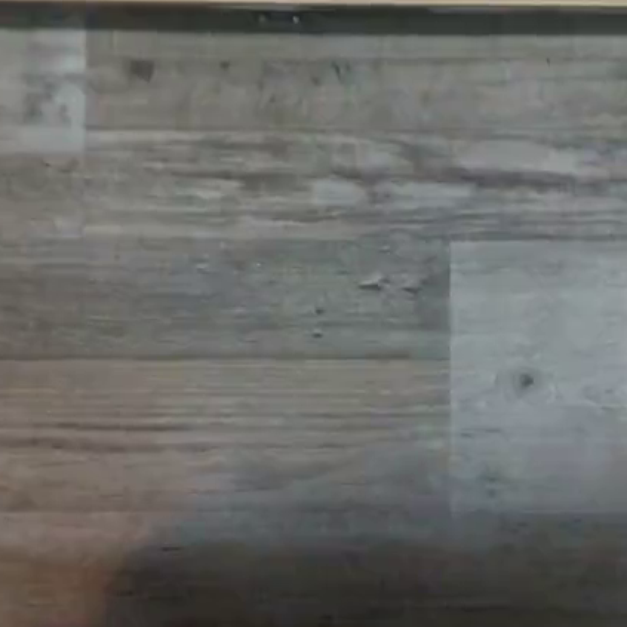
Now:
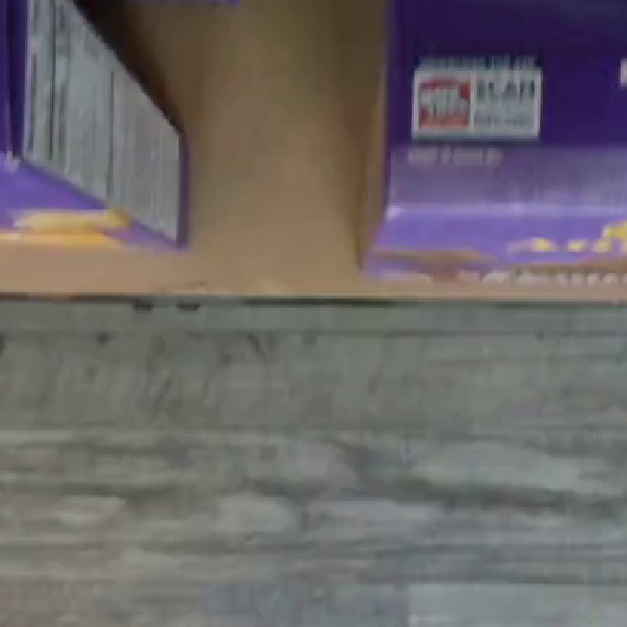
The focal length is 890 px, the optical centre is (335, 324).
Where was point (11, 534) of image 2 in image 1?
[160, 206]
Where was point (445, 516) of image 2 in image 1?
[477, 193]
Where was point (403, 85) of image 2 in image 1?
out of view
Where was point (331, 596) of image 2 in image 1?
[393, 251]
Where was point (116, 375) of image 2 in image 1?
[235, 91]
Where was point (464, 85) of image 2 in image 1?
out of view
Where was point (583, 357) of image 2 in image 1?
[579, 76]
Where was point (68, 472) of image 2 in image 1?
[201, 161]
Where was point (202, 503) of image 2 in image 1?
[298, 184]
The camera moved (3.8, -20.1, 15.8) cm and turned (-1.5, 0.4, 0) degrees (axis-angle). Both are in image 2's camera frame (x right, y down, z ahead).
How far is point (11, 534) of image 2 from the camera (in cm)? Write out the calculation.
Same point in image 1: (160, 206)
Lens distortion: small
With the camera's turn undone = (160, 206) rotated by (1.5, -0.4, 0) degrees = (153, 182)
Disparity in y = 182 - 534 = -352 px
Pixels from centre = 182 - 324 = -142 px
Depth = (focal length * move down - pixels from centre * move ahead) / disparity = (890 * (-20.1) - (-142) * 15.8) / (-352) = (-17889 - (-2243.6)) / (-352) = -15645.4 / (-352) = 44.4 cm
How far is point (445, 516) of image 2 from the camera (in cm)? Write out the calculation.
Same point in image 1: (477, 193)
Lens distortion: small
With the camera's turn undone = (477, 193) rotated by (1.5, -0.4, 0) degrees = (471, 169)
Disparity in y = 169 - 516 = -347 px
Pixels from centre = 169 - 324 = -155 px
Depth = (focal length * move down - pixels from centre * move ahead) / disparity = (890 * (-20.1) - (-155) * 15.8) / (-347) = (-17889 - (-2449)) / (-347) = -15440 / (-347) = 44.5 cm
